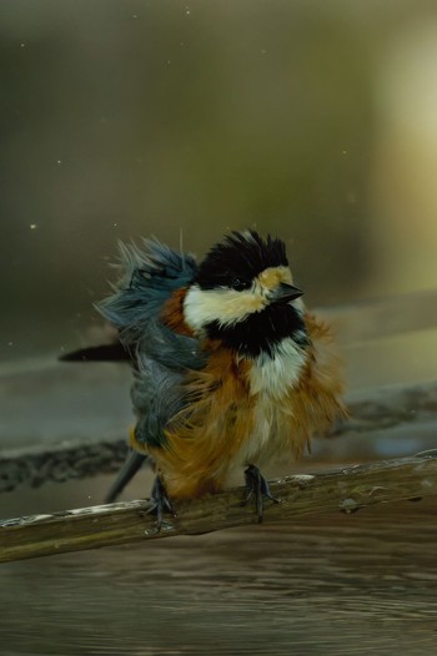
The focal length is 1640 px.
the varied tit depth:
18 in.
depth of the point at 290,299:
18 in.
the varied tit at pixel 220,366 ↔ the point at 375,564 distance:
3 in.
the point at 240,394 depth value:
18 in.
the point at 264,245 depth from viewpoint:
18 in.
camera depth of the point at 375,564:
18 in.
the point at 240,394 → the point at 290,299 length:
1 in.
